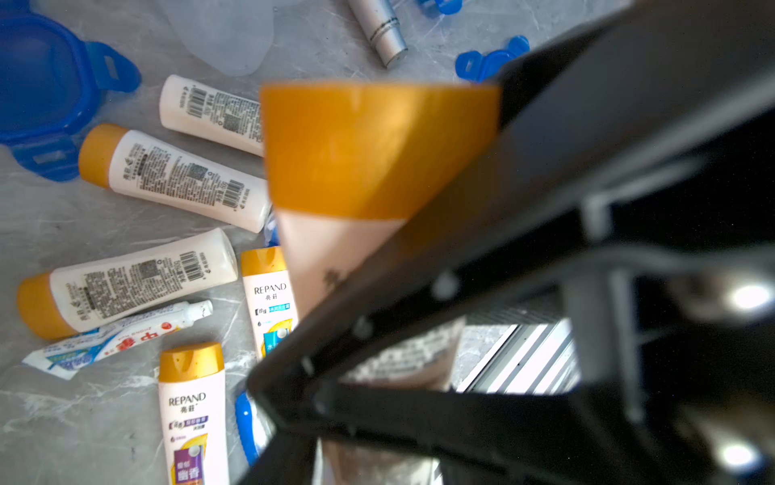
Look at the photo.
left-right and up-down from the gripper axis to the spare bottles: Left by 14.1 centimetres, up by 3.8 centimetres.
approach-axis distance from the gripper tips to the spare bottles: 12.5 centimetres.
